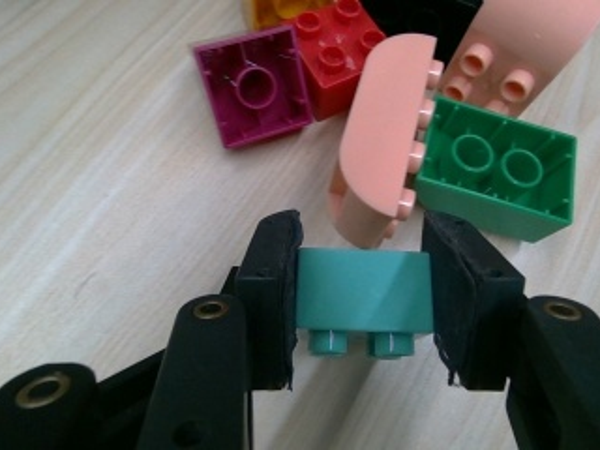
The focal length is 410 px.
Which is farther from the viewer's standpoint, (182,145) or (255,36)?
(182,145)

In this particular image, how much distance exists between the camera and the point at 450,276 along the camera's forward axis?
8.2cm

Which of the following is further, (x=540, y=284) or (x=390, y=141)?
(x=540, y=284)

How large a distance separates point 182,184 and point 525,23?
0.397 feet

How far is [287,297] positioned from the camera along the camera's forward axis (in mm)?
81

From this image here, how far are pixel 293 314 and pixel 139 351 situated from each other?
6.0 cm

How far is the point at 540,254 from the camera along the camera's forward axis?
137 millimetres

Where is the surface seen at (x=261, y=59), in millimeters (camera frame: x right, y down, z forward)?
(-12, -54, 133)

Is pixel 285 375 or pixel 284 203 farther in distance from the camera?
pixel 284 203

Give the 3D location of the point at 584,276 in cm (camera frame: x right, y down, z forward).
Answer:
(9.9, 1.8, 13.5)

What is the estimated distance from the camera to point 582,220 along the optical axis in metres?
0.142

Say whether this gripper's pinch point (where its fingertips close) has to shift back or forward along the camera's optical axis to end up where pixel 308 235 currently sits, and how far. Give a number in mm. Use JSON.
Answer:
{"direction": "forward", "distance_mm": 24}

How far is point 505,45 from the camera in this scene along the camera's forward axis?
12.7 centimetres

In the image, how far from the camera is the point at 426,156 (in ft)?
0.414

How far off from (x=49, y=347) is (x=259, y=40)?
0.364 ft

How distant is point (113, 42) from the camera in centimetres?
16.0

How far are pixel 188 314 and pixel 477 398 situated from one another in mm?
96

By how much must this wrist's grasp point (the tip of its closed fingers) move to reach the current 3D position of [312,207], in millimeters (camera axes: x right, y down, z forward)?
(-12, -14, 27)

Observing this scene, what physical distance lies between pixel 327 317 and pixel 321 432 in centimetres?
4.7

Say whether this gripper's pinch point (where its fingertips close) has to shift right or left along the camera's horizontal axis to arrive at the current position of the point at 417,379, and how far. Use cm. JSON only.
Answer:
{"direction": "right", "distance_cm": 1.9}

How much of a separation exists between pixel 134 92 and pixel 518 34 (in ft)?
0.436

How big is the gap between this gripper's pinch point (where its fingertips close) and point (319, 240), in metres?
0.026

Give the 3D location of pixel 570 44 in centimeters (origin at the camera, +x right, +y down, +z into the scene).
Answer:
(8.1, -5.4, 11.6)

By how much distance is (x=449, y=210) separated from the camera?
0.425 feet

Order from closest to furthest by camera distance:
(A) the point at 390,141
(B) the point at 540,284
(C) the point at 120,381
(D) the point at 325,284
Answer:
(C) the point at 120,381, (D) the point at 325,284, (A) the point at 390,141, (B) the point at 540,284

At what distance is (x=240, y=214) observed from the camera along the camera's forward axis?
0.453 ft

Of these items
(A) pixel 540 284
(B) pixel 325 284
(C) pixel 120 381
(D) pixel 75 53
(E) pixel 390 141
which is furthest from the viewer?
(D) pixel 75 53
